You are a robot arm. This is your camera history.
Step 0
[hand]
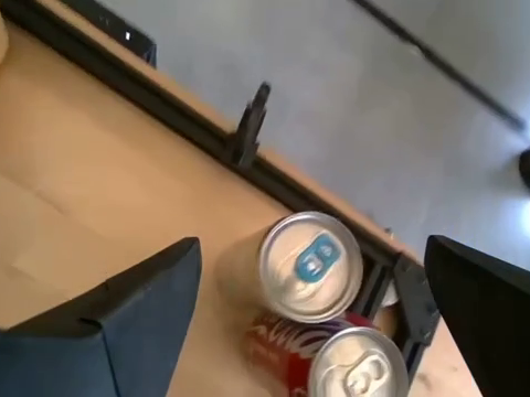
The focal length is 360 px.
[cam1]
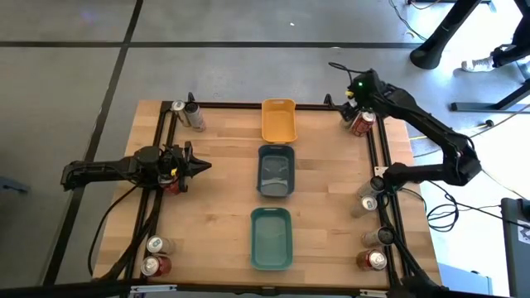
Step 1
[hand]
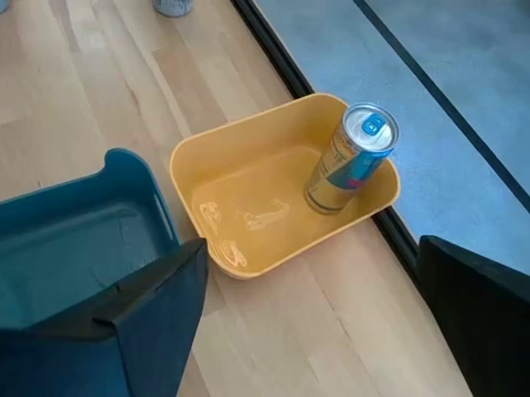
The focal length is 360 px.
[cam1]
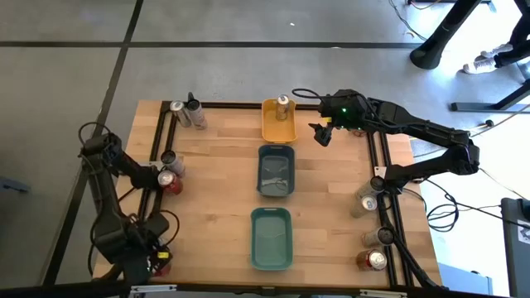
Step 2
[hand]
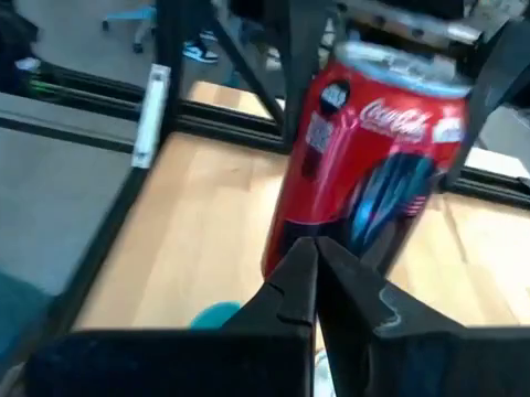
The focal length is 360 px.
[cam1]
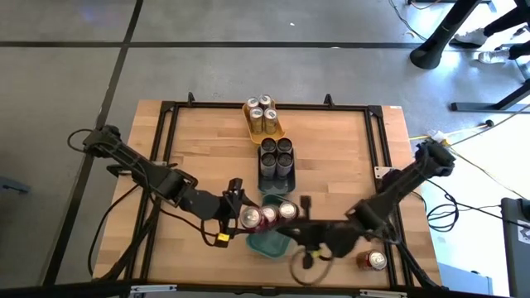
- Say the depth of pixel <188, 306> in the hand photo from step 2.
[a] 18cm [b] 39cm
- b
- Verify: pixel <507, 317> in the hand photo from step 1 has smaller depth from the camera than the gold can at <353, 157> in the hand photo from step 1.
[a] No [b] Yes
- b
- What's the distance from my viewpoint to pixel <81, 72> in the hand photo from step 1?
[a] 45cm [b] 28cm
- a
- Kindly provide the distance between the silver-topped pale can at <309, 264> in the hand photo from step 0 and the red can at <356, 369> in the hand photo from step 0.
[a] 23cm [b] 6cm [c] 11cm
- b
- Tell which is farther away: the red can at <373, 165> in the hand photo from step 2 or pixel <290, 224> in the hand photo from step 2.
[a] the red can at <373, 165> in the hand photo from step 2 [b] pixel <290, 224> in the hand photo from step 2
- b
